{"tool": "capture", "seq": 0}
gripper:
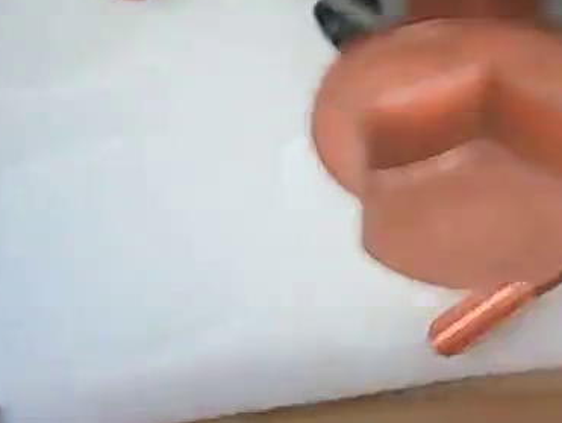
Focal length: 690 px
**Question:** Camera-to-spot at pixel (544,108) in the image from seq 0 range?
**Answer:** 7.1 cm

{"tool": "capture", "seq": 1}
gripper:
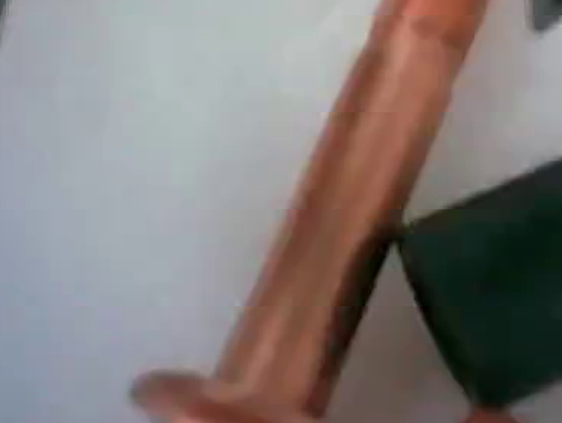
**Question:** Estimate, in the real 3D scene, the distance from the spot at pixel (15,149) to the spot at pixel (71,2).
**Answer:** 3.3 cm

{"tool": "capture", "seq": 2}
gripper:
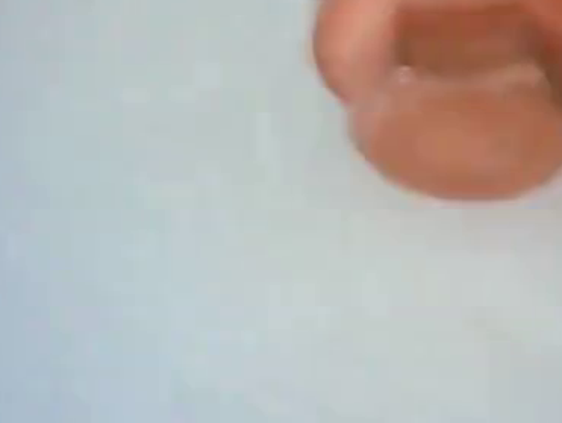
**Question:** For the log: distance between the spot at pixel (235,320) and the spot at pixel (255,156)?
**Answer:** 3.8 cm

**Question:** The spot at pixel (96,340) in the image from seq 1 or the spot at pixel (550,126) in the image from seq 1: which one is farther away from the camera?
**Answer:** the spot at pixel (96,340) in the image from seq 1

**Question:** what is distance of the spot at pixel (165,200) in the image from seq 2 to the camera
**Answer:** 11.8 cm

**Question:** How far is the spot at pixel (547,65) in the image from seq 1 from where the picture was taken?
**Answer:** 12.9 cm

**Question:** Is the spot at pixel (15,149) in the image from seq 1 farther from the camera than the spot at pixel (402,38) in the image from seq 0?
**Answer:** yes

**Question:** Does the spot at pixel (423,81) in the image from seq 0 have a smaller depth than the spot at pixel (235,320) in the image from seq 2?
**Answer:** yes

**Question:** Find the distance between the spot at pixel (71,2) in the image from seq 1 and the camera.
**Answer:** 12.3 cm

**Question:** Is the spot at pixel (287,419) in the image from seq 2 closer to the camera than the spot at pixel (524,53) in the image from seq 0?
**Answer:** no

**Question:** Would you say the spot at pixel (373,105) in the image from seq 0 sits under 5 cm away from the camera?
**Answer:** no

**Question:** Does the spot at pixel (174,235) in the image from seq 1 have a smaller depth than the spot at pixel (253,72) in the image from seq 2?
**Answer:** no

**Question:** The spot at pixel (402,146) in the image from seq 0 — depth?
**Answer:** 7.2 cm

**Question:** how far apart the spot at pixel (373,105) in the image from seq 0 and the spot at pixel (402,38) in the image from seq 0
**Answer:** 0.8 cm

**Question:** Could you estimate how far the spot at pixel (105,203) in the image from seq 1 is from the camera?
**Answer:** 14.4 cm

